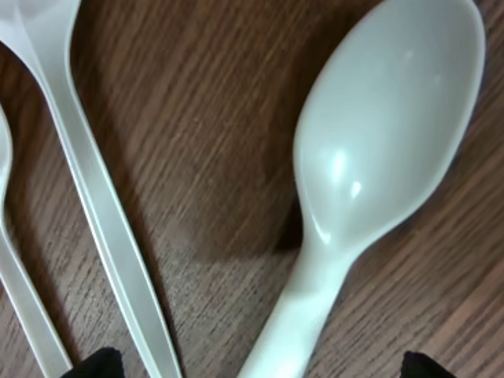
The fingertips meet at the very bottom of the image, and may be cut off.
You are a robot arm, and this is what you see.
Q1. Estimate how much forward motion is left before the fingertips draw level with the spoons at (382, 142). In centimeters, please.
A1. 1.8 centimetres.

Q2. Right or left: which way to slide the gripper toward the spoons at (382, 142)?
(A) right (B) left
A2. A

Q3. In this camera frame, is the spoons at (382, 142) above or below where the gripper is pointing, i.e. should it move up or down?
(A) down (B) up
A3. B

